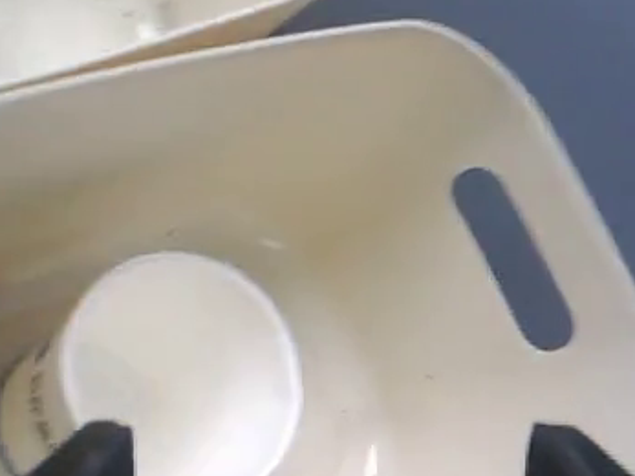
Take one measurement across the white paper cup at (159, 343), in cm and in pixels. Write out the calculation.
Physical size ~ 6.1 cm
Opposite edges: (139, 472), (174, 254)
Size in pixels = sqrt((174 - 139)**2 + (472 - 254)**2) = 221 px
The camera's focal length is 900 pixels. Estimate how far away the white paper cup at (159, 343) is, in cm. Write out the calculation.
Distance = focal length * physical size / size in pixels = 900 * 6.1 / 221 = 24.8 cm
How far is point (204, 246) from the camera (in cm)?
38.4
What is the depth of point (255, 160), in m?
0.337
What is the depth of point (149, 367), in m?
0.247
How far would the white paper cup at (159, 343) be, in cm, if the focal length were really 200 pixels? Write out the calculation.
Distance = focal length * physical size / size in pixels = 200 * 6.1 / 221 = 5.5 cm
